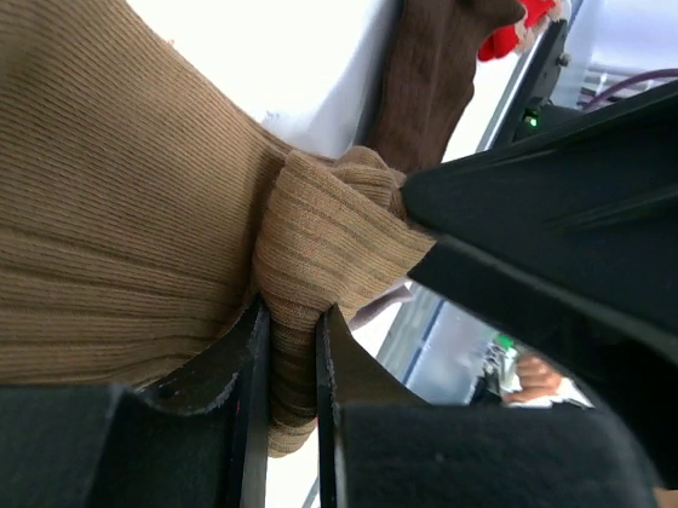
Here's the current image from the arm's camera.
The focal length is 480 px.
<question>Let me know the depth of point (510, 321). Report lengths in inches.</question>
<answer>7.0 in</answer>
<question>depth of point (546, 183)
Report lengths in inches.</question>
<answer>4.7 in</answer>
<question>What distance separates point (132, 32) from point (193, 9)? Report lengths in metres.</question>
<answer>0.024 m</answer>
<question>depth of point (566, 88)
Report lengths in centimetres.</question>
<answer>56.3 cm</answer>
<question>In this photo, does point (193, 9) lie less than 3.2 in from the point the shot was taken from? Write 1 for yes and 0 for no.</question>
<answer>0</answer>
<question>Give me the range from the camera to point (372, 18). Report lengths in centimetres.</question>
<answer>16.5 cm</answer>
